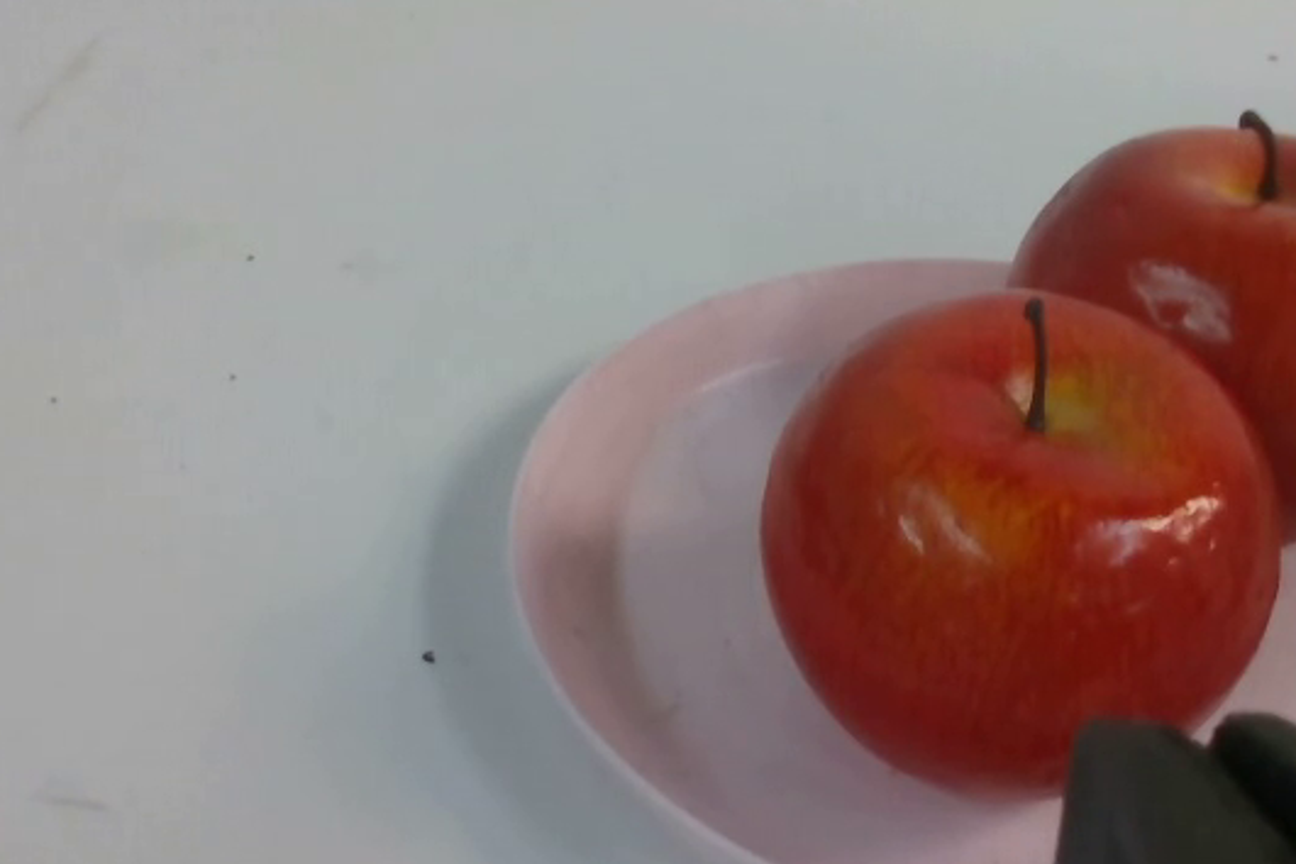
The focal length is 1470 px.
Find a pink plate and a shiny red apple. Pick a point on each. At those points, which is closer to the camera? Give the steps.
Pink plate: at (643, 472), depth ~ 31.1 cm
Shiny red apple: at (1023, 518), depth ~ 20.0 cm
Comparison: 20.0 < 31.1
Closer to the camera: shiny red apple
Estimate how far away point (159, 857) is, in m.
0.248
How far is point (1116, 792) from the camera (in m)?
0.101
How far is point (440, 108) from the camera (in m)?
0.445
